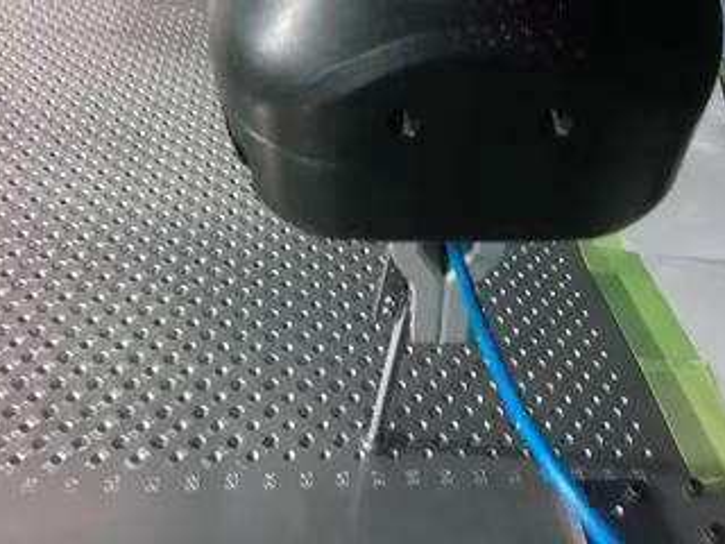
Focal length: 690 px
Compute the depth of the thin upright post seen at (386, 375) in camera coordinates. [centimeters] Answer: 35.9 cm.
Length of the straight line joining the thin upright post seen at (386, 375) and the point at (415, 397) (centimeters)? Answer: 7.8 cm.
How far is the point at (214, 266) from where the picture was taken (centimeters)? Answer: 49.2 cm.
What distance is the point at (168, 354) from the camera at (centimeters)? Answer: 42.9 cm.
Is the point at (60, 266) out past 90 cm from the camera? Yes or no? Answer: No.
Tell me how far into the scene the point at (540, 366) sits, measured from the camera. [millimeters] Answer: 466 mm.
